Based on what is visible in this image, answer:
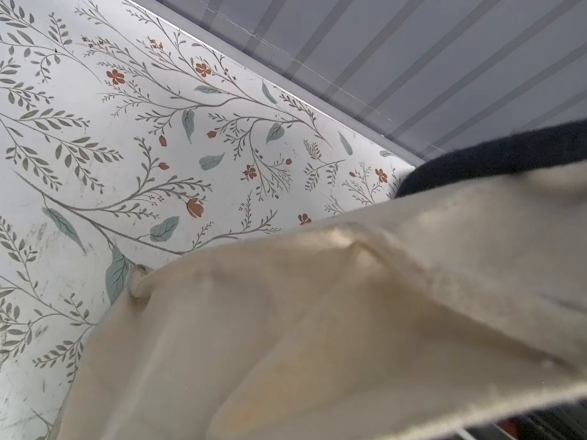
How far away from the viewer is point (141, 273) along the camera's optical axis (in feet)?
0.827

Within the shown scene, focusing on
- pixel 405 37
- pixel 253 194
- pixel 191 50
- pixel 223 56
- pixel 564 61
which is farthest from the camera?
pixel 564 61

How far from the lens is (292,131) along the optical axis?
41.8 cm

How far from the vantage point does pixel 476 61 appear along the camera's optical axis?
1.533 feet

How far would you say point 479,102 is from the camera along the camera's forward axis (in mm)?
510

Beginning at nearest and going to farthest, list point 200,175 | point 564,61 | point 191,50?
point 200,175 → point 191,50 → point 564,61

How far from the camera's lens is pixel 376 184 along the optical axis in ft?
1.542

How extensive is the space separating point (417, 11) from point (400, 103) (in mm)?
108

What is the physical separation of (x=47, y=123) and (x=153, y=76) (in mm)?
111

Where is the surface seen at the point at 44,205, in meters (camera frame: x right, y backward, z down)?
(-0.174, -0.231, -0.010)

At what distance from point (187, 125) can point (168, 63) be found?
0.065 meters

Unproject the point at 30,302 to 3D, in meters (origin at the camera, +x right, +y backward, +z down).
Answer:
(-0.167, -0.203, 0.049)

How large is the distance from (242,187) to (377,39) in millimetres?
222

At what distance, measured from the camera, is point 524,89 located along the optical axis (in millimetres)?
500

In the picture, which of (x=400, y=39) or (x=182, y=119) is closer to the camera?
(x=182, y=119)

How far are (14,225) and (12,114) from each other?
8.4 centimetres

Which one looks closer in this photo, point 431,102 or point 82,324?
point 82,324

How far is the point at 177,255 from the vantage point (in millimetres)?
280

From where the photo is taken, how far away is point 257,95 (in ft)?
1.339

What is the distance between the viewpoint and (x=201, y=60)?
37.9 cm

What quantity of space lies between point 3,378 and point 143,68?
0.265 m

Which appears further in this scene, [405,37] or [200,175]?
[405,37]

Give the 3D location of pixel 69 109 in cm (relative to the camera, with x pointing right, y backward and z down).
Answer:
(-17.7, -27.0, -8.3)
